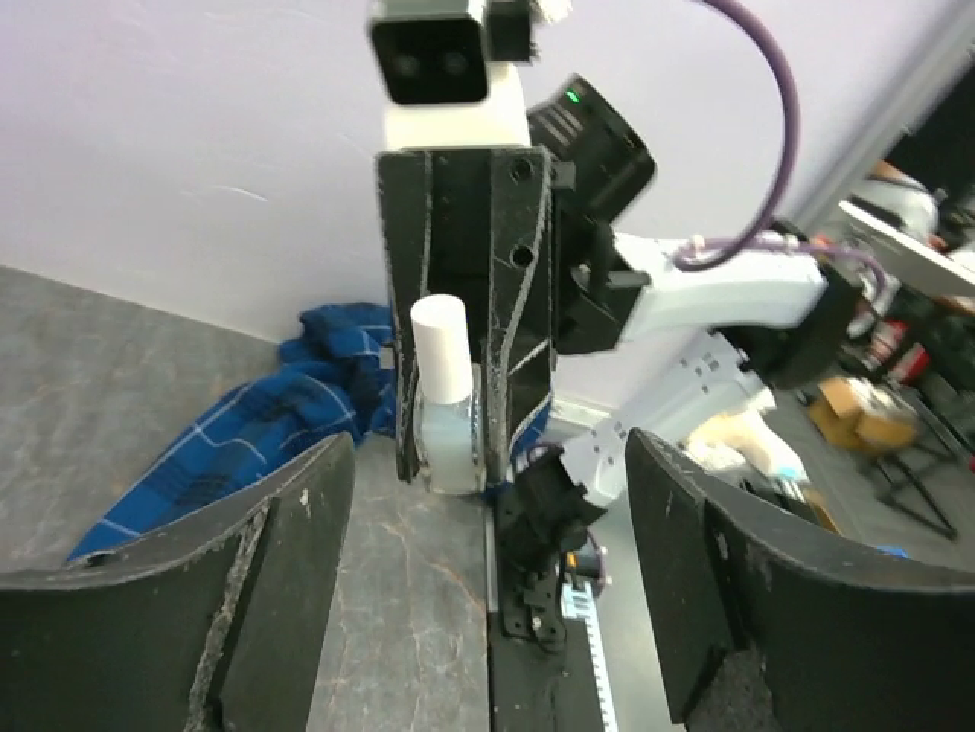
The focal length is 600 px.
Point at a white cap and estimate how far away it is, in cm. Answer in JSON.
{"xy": [437, 316], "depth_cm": 16.6}
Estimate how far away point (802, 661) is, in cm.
6.5
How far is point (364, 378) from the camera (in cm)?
67.1
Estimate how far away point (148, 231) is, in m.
0.72
